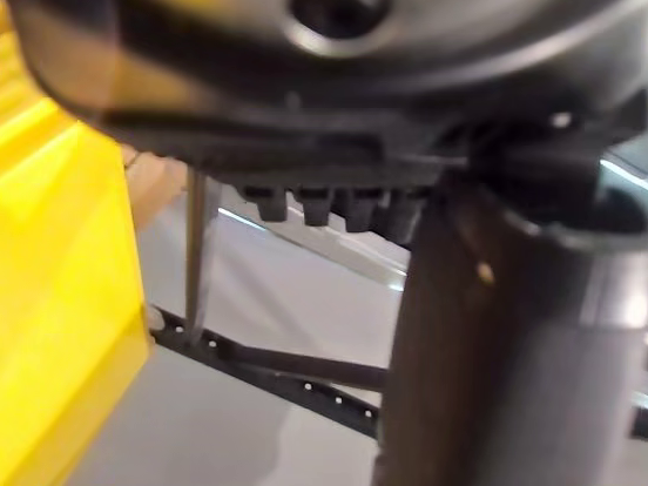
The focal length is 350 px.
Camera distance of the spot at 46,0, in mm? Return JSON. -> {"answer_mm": 45}
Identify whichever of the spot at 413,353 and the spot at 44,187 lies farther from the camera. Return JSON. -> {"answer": "spot at 44,187"}
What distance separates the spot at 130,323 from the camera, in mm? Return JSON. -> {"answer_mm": 424}
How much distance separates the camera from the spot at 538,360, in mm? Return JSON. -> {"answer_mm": 44}
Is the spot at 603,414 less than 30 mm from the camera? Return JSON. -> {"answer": false}
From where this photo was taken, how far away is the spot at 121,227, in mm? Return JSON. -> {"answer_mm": 279}
